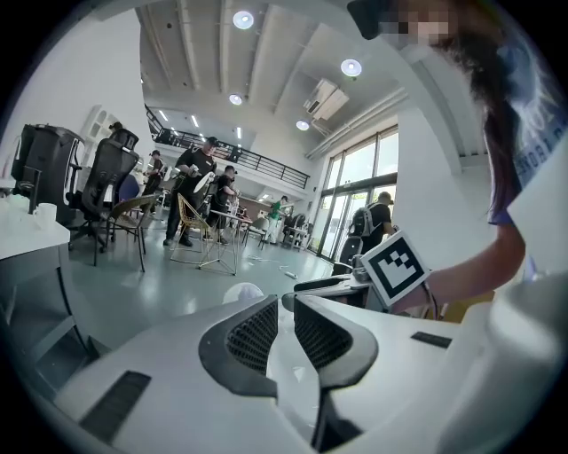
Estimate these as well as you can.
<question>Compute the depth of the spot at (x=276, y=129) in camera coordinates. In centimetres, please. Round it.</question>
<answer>approx. 524 cm</answer>
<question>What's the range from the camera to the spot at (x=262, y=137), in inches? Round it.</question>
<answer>approx. 206 in</answer>
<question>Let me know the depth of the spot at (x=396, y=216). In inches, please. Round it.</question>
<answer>approx. 89 in</answer>
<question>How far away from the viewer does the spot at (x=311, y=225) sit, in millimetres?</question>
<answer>approx. 5295 mm</answer>
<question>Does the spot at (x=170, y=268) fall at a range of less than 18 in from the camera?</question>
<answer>nope</answer>
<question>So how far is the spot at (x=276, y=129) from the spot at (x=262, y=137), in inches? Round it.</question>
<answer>approx. 31 in</answer>
